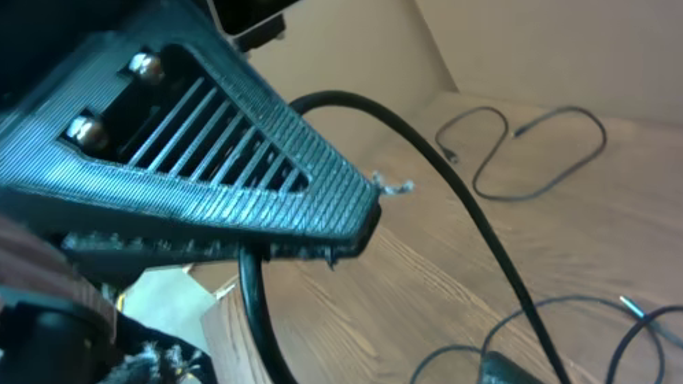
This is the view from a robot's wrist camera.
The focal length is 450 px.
Input: how far behind pixel (638,373), depth-wise, is pixel (340,362)? Roughly is fine.
Output: Roughly 23 centimeters.
Input: which is nearer, pixel (178,122) or pixel (454,377)
Output: Pixel (178,122) is closest.
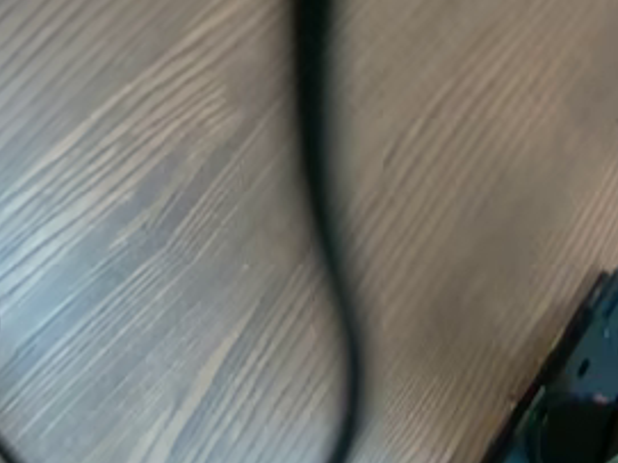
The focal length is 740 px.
Input: how far behind pixel (135,413), depth-wise, is pixel (409,434)? Roughly is fine.
Output: Roughly 8 centimeters.
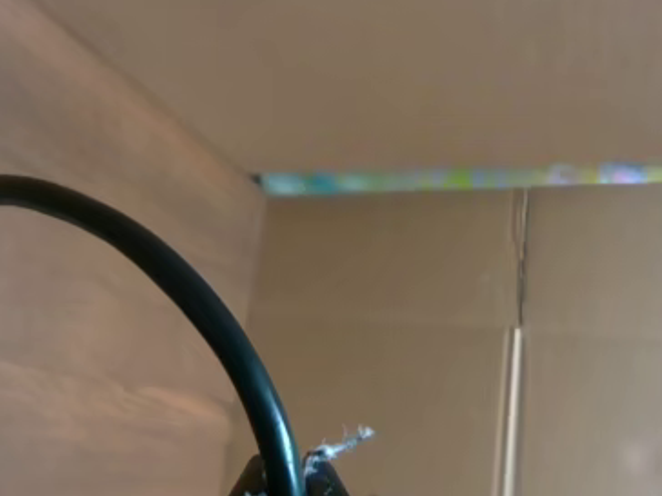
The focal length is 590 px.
Input: how far behind pixel (399,491), depth-wise, is pixel (319,249)? Roughly is fine.
Output: Roughly 17 centimeters.
